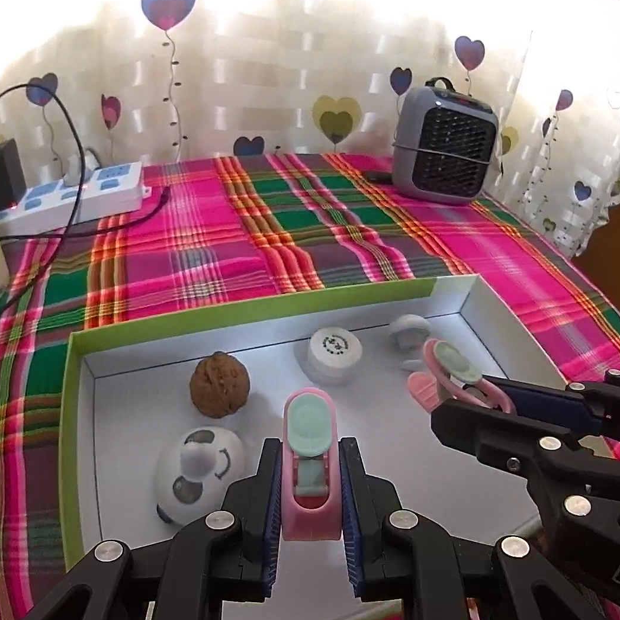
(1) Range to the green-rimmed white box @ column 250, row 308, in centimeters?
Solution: Somewhere near 17.5 centimeters.
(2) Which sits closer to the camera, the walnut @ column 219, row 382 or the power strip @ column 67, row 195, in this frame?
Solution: The walnut, by the look of it.
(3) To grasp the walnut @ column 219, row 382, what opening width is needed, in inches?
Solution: Around 1.1 inches across.
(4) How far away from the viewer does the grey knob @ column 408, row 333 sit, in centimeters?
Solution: Maybe 19.5 centimeters.
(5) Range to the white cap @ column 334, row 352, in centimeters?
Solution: It's about 17.8 centimeters away.
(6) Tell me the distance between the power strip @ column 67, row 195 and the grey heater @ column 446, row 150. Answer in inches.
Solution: Estimated: 14.9 inches.
